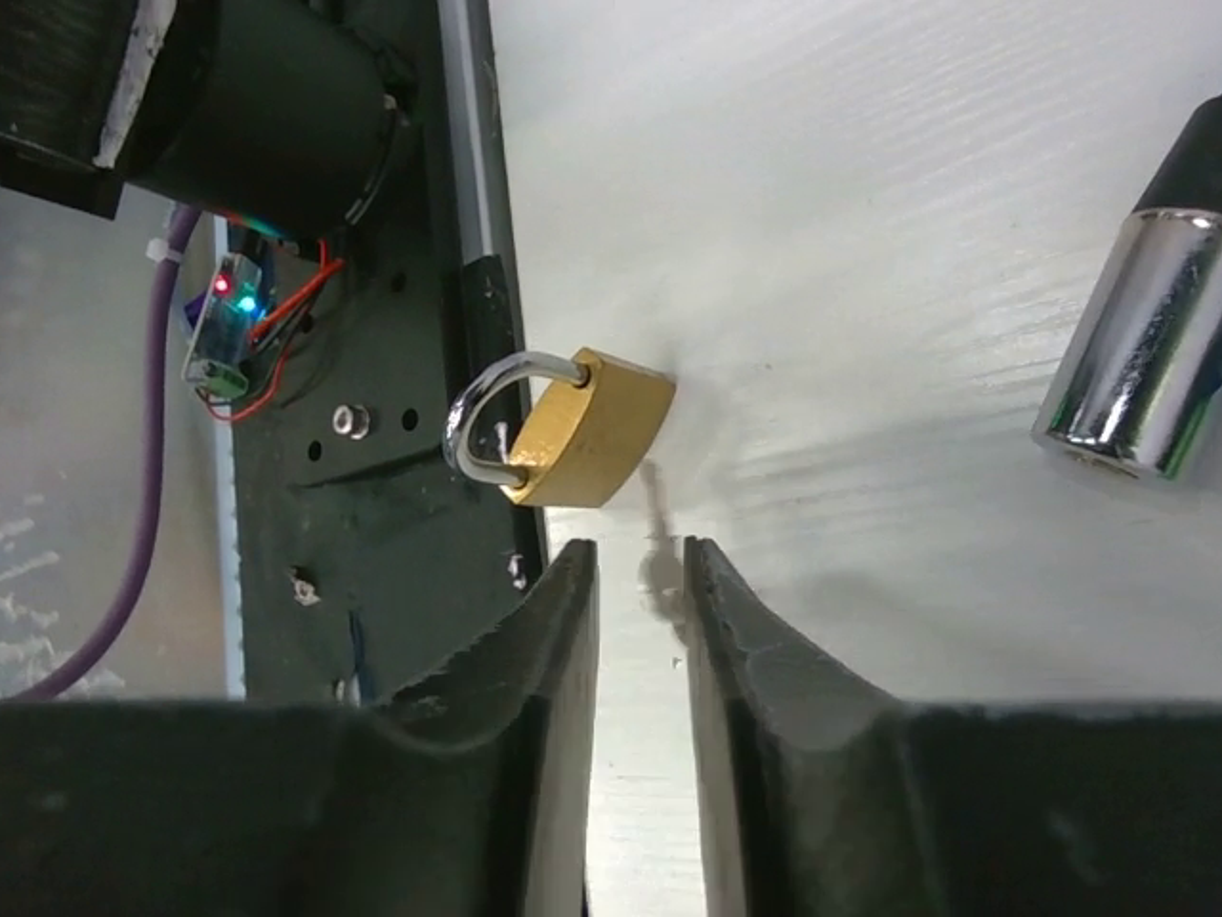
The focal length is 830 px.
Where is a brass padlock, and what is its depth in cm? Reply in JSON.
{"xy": [590, 428], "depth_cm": 17.8}
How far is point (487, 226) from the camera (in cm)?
22.8
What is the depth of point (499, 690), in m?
0.08
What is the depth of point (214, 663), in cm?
27.5
